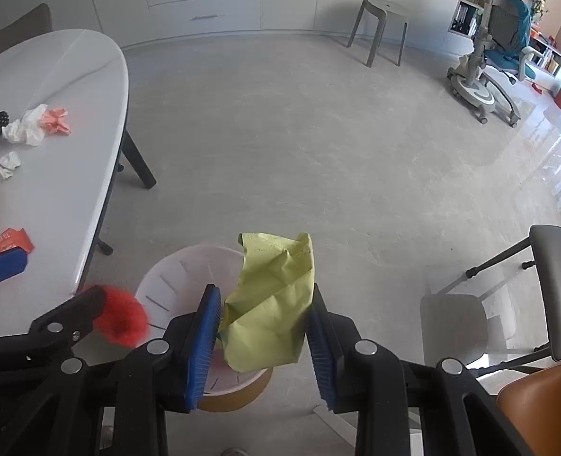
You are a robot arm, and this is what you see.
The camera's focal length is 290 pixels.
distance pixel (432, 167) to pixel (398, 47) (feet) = 4.3
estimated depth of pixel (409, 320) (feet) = 3.2
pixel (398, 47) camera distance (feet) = 6.2
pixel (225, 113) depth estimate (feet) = 4.6
